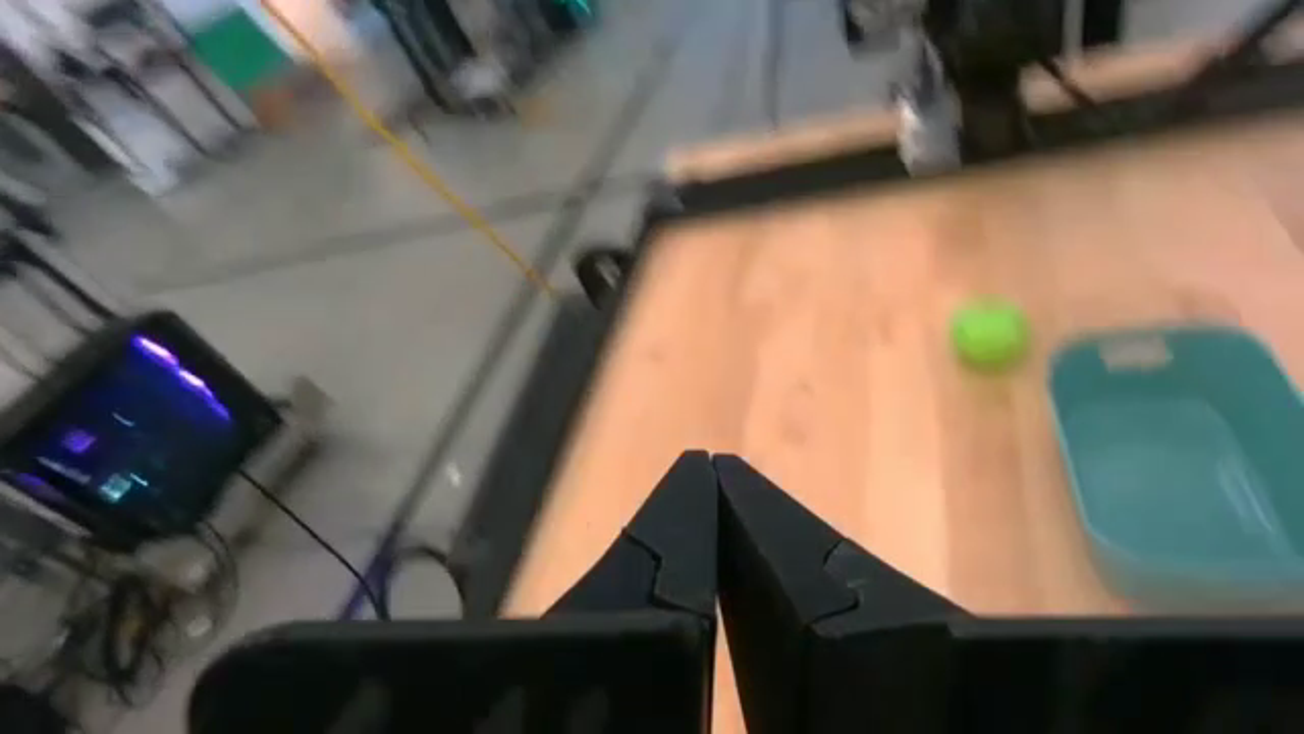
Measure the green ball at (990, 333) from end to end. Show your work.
True size ≈ 4.6 cm
Edge pixels: (984, 303), (997, 367)
Size in the image = √((997 - 984)² + (367 - 303)²) = 65 px
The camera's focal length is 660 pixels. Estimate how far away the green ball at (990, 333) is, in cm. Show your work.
Depth = focal length × true size / size in the image = 660 × 4.6 / 65 = 46.7 cm
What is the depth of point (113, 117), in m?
4.713
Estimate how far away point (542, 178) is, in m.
2.993
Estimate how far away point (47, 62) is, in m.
4.424
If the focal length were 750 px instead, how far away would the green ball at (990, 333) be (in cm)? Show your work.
Depth = focal length × true size / size in the image = 750 × 4.6 / 65 = 53.1 cm
